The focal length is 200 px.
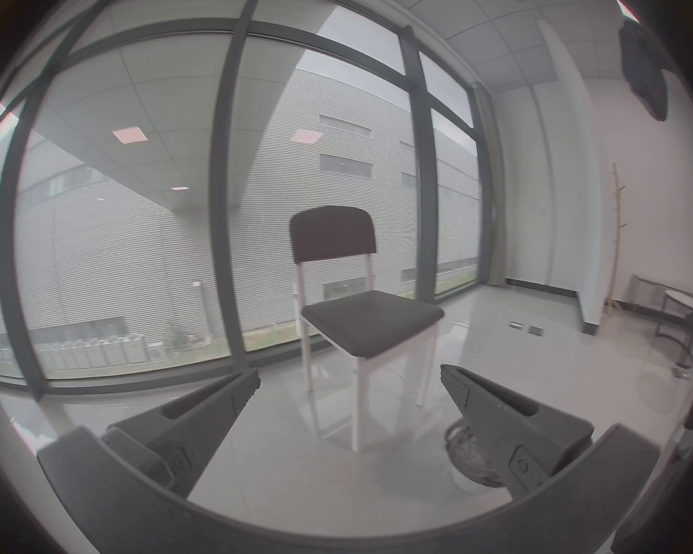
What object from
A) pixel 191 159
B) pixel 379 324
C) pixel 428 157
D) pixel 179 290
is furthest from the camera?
pixel 428 157

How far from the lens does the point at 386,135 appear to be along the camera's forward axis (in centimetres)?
128.4

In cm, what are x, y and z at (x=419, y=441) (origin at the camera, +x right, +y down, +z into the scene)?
(26.2, 58.4, 54.0)

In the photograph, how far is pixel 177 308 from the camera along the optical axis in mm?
741

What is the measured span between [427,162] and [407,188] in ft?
0.91

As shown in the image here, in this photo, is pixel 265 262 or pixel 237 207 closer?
pixel 237 207

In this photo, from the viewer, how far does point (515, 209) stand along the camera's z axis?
2099 millimetres

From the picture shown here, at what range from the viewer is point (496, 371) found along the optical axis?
834mm

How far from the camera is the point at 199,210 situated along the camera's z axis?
73.2 cm

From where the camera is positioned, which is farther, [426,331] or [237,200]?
[237,200]

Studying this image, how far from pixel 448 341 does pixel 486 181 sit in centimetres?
231.8

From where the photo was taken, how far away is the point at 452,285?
206.5 centimetres

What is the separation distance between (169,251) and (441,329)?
1.76 metres

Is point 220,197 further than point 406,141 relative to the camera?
No

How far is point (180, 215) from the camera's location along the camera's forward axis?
2.262ft

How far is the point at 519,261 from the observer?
217.6 cm

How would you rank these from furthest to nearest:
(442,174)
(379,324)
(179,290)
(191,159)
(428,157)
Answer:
(442,174), (428,157), (179,290), (191,159), (379,324)

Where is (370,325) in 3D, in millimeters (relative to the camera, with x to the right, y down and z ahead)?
(65, 132, 524)

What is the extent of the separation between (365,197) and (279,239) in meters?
0.66

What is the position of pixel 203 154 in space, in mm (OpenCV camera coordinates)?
(-622, -538, 637)

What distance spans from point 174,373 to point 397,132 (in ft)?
7.21

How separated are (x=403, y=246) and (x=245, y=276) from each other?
3.851ft

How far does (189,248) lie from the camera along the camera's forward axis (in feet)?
2.43
